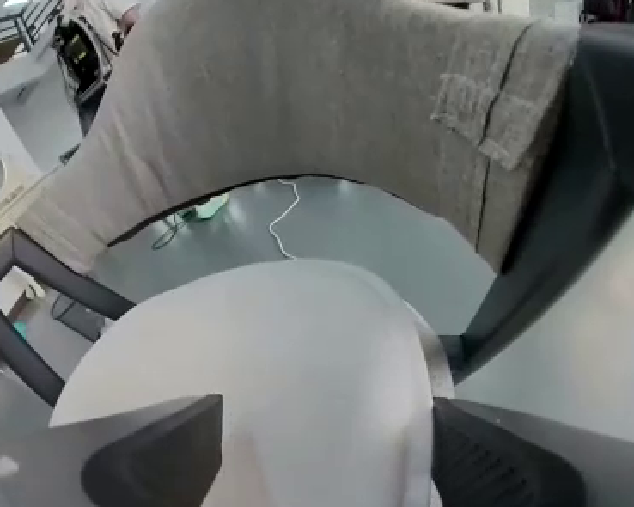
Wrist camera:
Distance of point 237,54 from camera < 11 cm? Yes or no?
No.
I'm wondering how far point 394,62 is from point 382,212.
95 cm.
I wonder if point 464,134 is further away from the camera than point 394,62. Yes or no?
No.
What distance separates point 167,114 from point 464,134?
32 cm.
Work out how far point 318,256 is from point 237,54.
77 cm.
